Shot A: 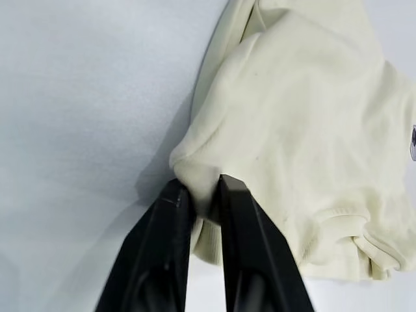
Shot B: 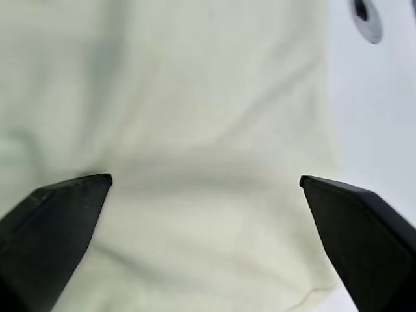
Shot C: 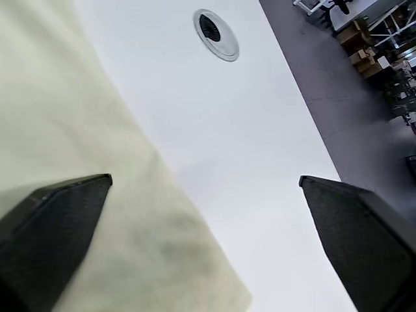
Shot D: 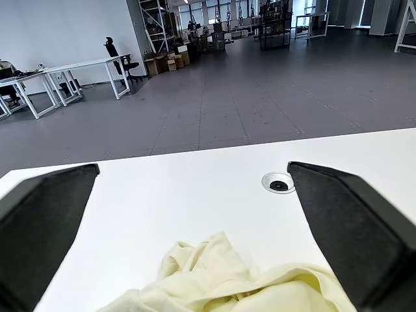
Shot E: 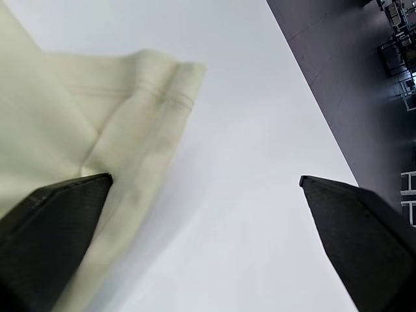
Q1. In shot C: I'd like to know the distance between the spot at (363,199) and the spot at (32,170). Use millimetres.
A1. It comes to 128 millimeters.

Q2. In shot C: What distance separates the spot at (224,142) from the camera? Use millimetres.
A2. The depth is 178 millimeters.

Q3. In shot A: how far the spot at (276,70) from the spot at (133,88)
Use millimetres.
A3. It's about 78 millimeters.

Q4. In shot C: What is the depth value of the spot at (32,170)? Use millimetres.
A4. The depth is 87 millimeters.

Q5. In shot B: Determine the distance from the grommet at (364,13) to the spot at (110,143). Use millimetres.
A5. It comes to 293 millimeters.

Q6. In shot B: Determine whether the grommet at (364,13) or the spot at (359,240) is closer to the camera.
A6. The spot at (359,240) is closer to the camera.

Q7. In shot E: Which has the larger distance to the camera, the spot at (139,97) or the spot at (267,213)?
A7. The spot at (267,213) is further.

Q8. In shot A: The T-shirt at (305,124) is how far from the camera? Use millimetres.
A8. The depth is 130 millimeters.

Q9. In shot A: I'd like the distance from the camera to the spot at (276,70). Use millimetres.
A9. The depth is 110 millimeters.

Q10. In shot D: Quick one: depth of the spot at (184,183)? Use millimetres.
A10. That's 431 millimeters.

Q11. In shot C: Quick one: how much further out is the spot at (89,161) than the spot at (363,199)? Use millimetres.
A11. The spot at (89,161) sits 39 millimeters further back.

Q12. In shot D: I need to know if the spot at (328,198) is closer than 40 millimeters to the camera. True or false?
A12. False.

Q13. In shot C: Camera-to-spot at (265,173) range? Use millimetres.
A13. 197 millimeters, roughly.

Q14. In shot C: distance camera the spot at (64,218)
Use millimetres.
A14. It's 68 millimeters away.

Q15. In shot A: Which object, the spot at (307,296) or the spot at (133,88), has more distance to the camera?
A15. The spot at (133,88) is the more distant one.

